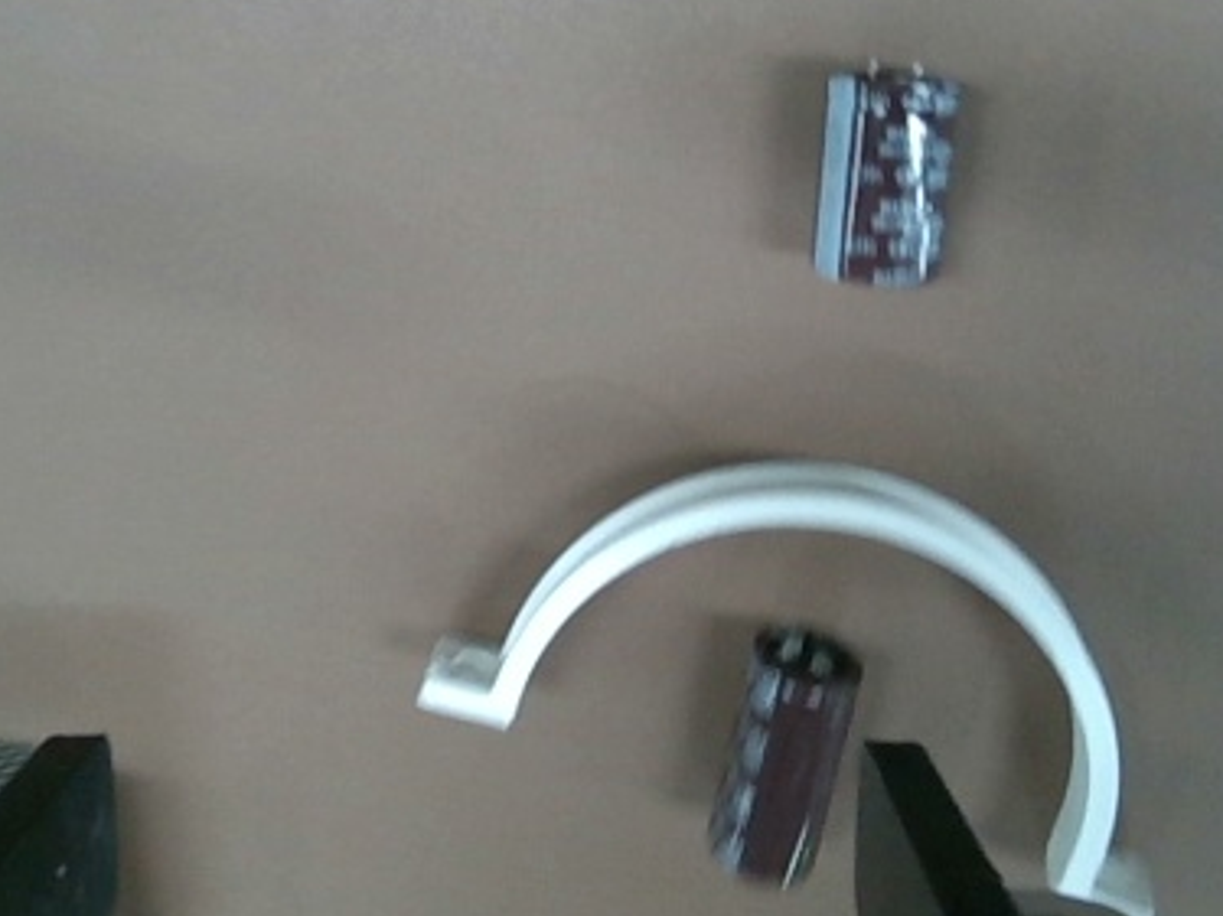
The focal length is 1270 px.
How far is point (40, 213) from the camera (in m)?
0.339
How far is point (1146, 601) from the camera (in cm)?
32.6
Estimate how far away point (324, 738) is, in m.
0.370
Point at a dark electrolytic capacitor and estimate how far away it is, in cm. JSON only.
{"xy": [768, 806], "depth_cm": 32.7}
